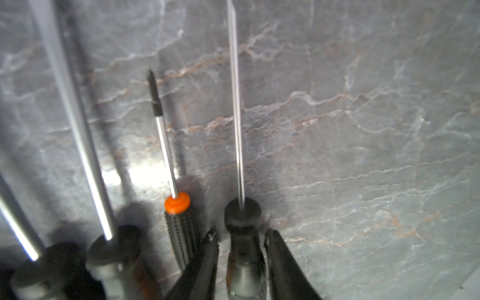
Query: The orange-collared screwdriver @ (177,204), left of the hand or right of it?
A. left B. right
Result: A.
